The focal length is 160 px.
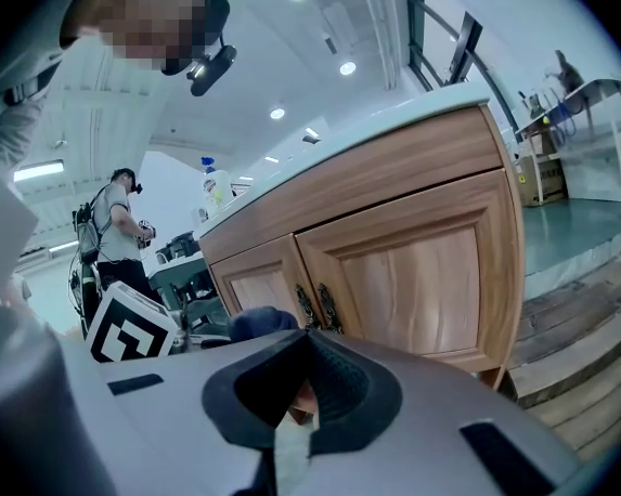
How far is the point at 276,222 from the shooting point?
24.9 cm

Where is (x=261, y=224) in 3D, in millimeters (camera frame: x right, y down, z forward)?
(-80, -39, 264)

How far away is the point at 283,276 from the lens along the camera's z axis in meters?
0.276

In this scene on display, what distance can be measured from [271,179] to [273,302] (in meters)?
0.225

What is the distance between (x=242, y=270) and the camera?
1.045 feet

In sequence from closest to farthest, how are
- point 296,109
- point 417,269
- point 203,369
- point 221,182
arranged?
point 203,369 < point 417,269 < point 221,182 < point 296,109

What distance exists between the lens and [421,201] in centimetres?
15.6

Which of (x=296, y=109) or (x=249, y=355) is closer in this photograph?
(x=249, y=355)

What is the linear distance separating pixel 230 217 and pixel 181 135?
6121 millimetres

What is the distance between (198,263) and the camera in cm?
94.4

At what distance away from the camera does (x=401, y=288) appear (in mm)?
194

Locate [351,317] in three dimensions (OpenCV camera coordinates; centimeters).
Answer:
(6.2, 10.5, 23.1)

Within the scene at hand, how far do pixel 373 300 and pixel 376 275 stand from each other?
0.039 m

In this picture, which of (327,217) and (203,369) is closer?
(203,369)

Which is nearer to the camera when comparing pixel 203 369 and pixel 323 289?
pixel 203 369

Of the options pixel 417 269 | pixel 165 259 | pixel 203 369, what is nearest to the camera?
pixel 203 369

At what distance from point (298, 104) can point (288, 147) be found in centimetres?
162.0

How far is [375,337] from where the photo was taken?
0.741 ft

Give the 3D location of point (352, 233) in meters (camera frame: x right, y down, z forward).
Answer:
(0.052, -0.018, 0.200)

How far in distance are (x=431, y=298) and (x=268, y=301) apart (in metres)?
0.283

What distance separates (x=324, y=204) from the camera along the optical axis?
0.209m

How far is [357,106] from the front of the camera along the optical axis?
457.1cm

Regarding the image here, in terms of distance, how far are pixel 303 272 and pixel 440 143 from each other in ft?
0.789
